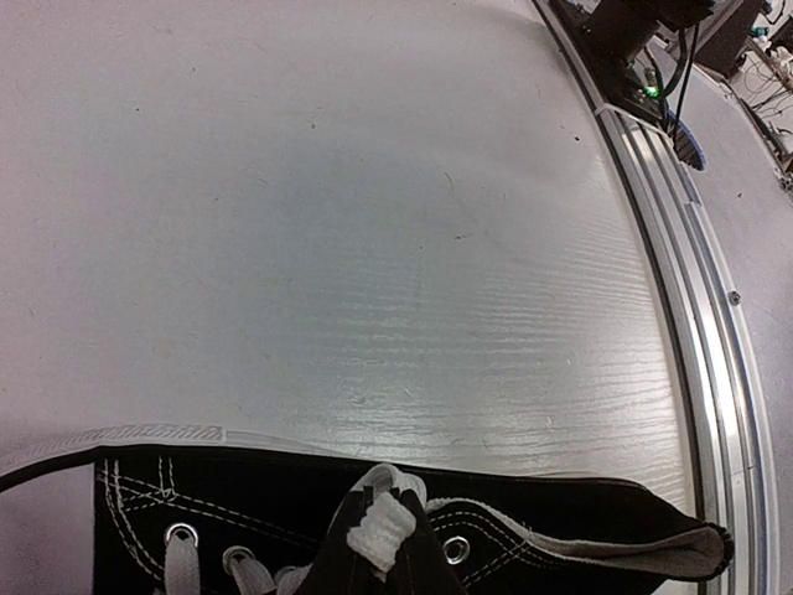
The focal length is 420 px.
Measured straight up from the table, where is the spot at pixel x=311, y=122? 0.000 meters.
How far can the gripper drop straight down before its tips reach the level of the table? 0.045 meters.
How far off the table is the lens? 0.147 meters.
